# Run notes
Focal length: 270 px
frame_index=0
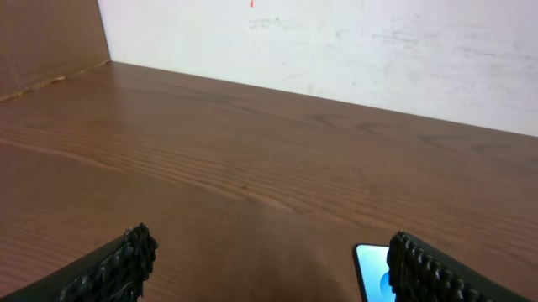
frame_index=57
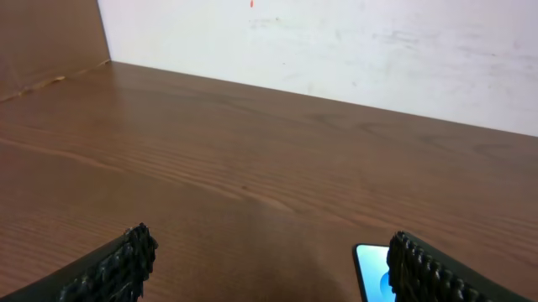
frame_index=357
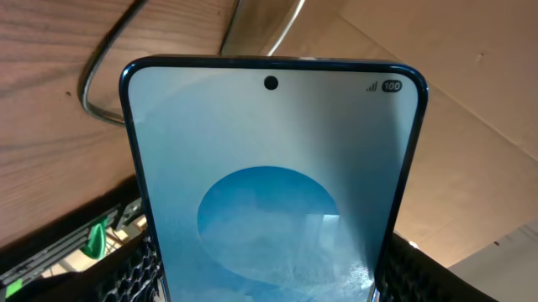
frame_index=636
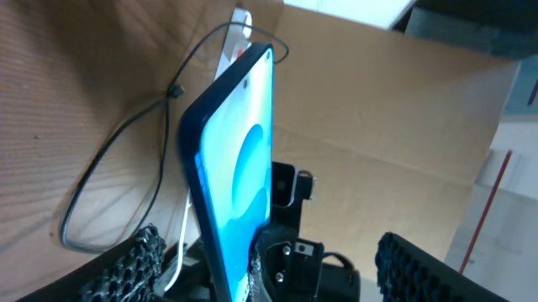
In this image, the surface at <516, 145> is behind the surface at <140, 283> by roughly 251.3 cm.
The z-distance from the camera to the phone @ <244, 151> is 11.4 cm.
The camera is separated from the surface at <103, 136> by 28.3 cm.
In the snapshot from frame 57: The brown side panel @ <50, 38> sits 51.8 cm from the camera.
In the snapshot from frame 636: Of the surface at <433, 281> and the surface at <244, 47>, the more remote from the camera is the surface at <244, 47>.
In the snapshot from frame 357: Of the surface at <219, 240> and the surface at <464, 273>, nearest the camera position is the surface at <219, 240>.
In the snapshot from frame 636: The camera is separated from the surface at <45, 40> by 19.1 cm.
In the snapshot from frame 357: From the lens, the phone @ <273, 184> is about 7.6 cm away.
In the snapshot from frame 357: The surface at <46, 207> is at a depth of 26.5 cm.
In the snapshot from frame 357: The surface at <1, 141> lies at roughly 17.6 cm from the camera.
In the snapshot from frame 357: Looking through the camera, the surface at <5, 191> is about 20.8 cm away.
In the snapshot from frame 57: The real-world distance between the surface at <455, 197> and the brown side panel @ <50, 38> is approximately 74.3 cm.
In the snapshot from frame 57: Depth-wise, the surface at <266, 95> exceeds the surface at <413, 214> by 25.3 cm.
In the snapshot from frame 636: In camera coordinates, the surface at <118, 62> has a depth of 26.9 cm.
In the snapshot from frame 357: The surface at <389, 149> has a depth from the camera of 7.1 cm.
